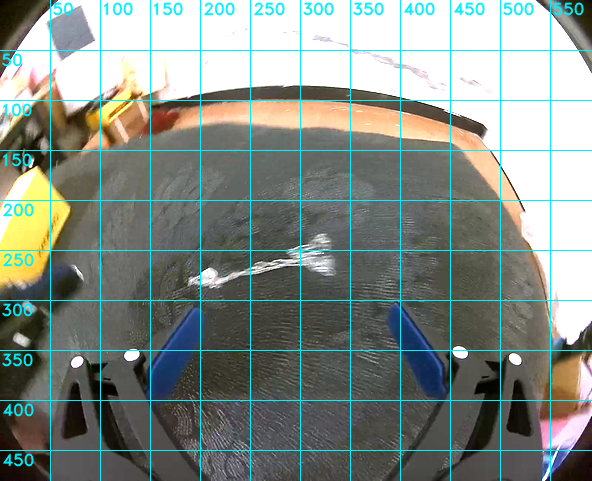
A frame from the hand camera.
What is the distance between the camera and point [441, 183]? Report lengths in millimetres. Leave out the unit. 235
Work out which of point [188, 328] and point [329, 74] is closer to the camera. point [188, 328]
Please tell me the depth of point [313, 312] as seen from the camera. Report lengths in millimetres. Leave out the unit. 165
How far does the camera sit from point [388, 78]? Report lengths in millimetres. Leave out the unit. 1033
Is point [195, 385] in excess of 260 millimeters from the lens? no
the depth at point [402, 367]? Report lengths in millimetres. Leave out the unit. 138
